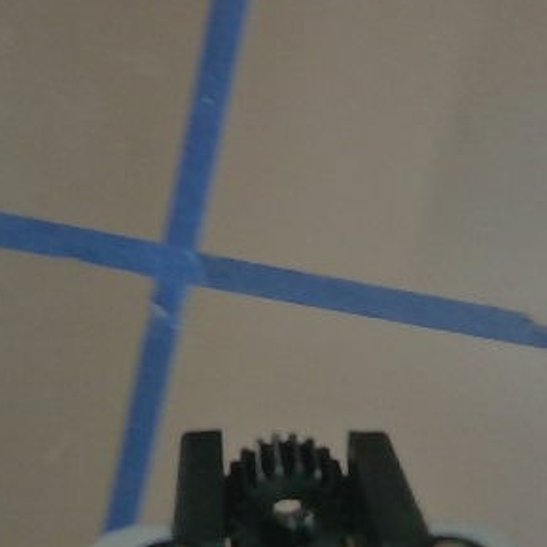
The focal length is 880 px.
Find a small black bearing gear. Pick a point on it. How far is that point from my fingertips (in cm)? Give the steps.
Where the fingertips would meet: pixel (284, 487), depth ≈ 16.0 cm
Small black bearing gear: pixel (288, 519), depth ≈ 13.4 cm
Ahead = object depth − fingertip depth = 13.4 − 16.0 = -2.6 cm
Right of the fingertips ≈ -0.1 cm
Down from the fingertips ≈ -0.5 cm
Straight-line distance = √(ahead² + right² + down²) = √((-2.6)² + (-0.1)² + (-0.5)²) = 2.6 cm
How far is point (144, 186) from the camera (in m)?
0.243
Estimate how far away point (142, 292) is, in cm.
25.0
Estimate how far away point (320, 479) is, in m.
0.138
